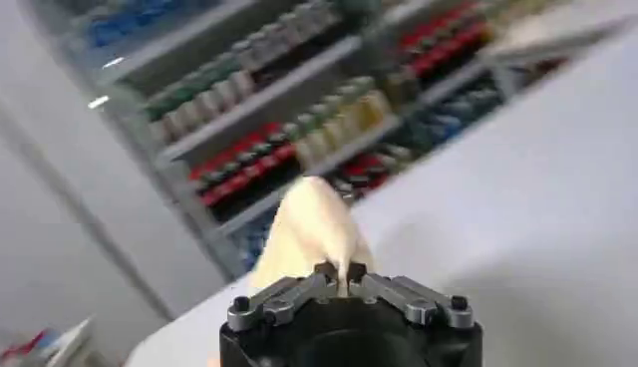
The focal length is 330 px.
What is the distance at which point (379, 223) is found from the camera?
1.664 ft

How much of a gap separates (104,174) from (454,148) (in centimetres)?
185.6

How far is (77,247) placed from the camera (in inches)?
71.72

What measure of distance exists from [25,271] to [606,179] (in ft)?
8.005

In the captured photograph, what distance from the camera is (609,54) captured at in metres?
0.604

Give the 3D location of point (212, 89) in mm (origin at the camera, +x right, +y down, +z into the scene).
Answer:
(-416, -382, 1273)

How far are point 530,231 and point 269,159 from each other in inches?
42.60

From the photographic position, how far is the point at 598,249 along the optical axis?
272 mm

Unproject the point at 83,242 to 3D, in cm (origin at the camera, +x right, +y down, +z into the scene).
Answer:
(-132.3, 30.8, 182.3)

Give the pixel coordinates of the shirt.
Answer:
(311, 228)

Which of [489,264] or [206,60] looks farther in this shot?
[206,60]

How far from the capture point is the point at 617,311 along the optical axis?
0.734ft

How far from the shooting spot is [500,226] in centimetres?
35.7

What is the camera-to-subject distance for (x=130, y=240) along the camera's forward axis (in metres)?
1.867

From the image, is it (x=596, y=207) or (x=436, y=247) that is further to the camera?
(x=436, y=247)

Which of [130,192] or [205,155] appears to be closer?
[205,155]

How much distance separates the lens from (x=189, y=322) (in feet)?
1.817

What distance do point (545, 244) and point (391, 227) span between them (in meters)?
0.205
